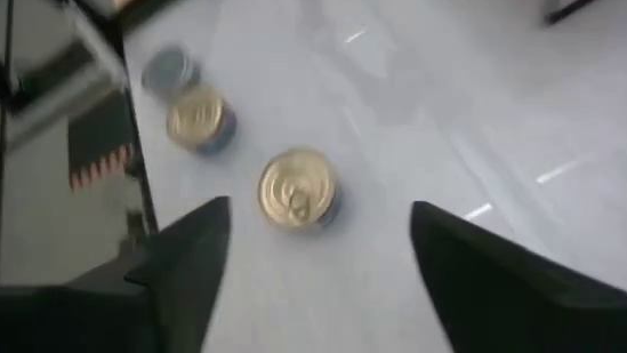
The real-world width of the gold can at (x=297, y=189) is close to 8.8 cm.
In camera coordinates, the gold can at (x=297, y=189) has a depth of 39.2 cm.
